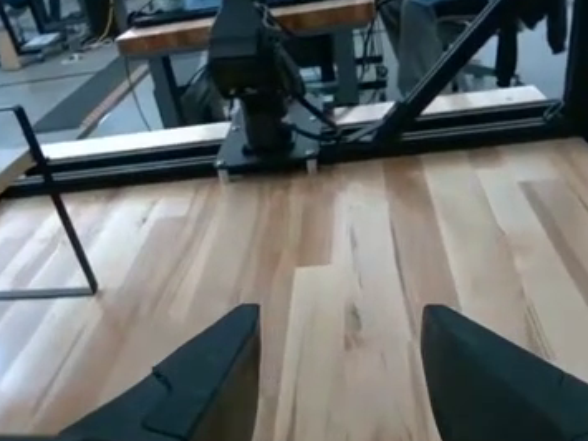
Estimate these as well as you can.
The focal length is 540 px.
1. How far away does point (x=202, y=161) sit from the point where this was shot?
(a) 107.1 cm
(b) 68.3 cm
(b) 68.3 cm
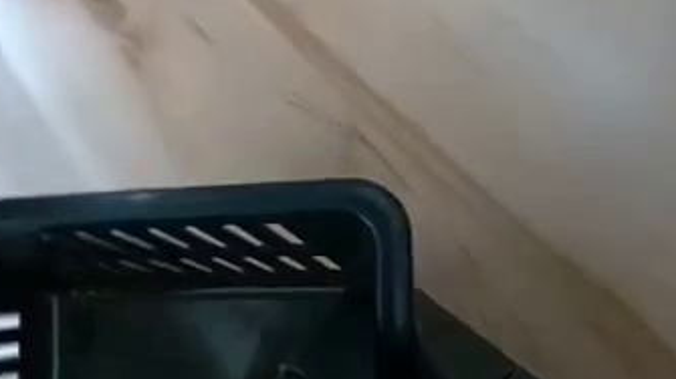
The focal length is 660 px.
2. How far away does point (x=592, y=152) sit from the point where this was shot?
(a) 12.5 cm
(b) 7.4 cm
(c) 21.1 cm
(a) 12.5 cm
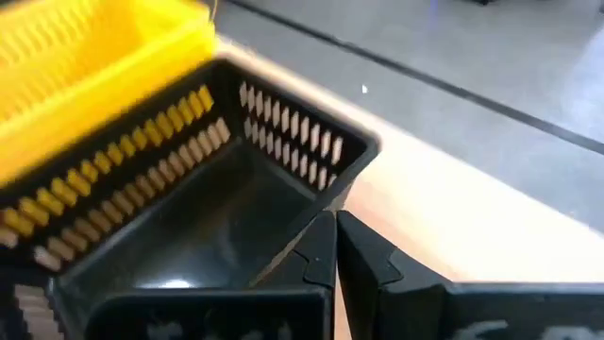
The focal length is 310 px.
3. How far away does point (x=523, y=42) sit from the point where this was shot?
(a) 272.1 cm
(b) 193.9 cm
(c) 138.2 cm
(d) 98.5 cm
(b) 193.9 cm
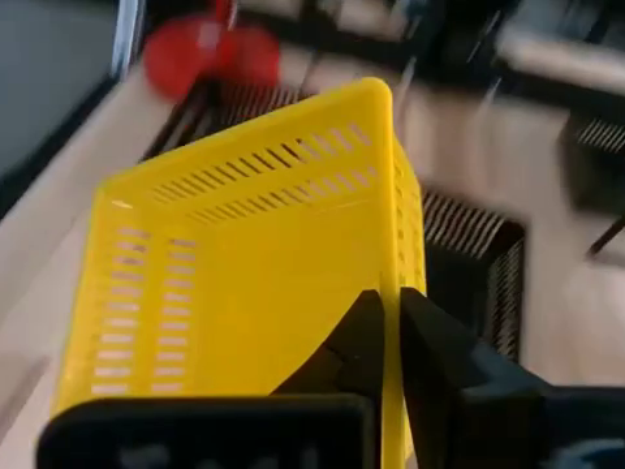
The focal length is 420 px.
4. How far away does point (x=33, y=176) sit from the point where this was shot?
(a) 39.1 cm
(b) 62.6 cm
(a) 39.1 cm
